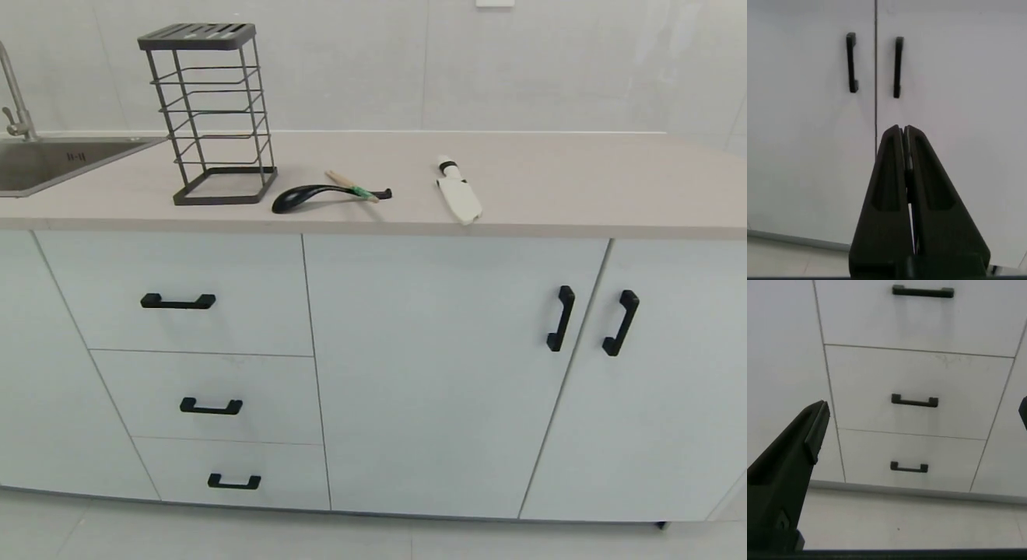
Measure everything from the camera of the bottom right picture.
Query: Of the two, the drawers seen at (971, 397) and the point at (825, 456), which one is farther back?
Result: The point at (825, 456), it's more distant.
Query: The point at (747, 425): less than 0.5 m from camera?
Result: No.
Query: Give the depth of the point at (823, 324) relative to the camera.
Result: About 49.7 cm from the camera.
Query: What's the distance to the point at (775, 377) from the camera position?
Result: Depth: 58.6 cm.
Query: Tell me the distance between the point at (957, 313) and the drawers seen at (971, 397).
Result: My estimate is 17.9 cm.
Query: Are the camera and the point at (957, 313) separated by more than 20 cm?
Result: Yes.
